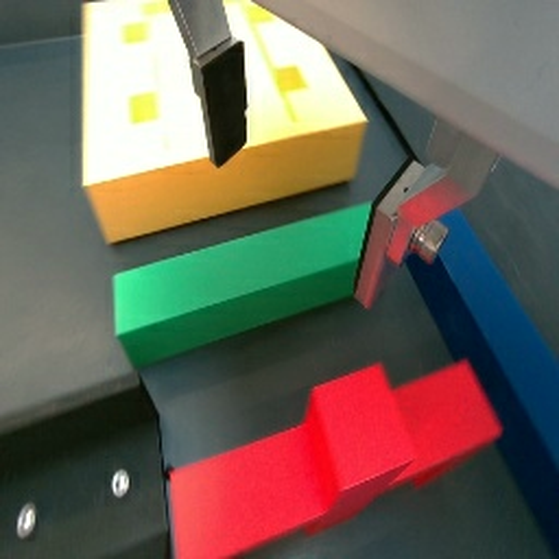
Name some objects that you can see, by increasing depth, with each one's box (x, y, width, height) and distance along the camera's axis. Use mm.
1. red block: [170, 362, 330, 197], 127 mm
2. green rectangular block: [114, 203, 255, 164], 223 mm
3. blue bar: [408, 212, 151, 343], 231 mm
4. yellow block: [83, 0, 284, 242], 256 mm

